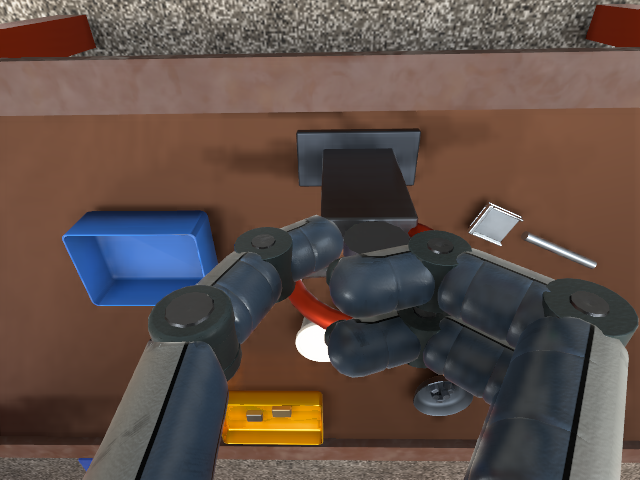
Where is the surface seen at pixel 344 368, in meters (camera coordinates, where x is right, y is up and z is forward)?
(0.006, -0.030, 0.090)

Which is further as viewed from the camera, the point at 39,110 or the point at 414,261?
the point at 39,110

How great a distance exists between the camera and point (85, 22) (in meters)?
1.163

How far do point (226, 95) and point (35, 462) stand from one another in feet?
11.336

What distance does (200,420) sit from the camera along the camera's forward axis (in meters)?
0.064

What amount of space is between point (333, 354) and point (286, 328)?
624 millimetres

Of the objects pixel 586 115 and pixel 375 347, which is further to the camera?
pixel 586 115

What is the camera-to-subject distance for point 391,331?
0.091 m

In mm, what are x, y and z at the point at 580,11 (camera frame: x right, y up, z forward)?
(766, 672, 1140)

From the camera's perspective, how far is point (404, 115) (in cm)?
47.8

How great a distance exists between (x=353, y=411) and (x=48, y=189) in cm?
70.0

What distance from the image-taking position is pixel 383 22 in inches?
45.85

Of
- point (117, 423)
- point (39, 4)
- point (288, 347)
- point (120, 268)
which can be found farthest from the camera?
point (39, 4)

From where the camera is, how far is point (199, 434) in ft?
0.205

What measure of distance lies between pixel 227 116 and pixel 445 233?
1.463ft

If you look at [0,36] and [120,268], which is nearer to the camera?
[120,268]

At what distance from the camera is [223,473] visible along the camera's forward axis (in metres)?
2.790

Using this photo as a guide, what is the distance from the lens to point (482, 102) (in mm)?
449

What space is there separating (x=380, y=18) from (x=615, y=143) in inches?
34.57

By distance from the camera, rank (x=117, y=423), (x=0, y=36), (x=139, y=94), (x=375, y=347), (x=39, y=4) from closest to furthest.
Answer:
(x=117, y=423), (x=375, y=347), (x=139, y=94), (x=0, y=36), (x=39, y=4)

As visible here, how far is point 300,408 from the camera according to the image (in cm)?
83.3

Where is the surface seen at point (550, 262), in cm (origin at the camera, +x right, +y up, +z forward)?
(35.9, -3.5, 60.3)

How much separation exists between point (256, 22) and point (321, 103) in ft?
2.935
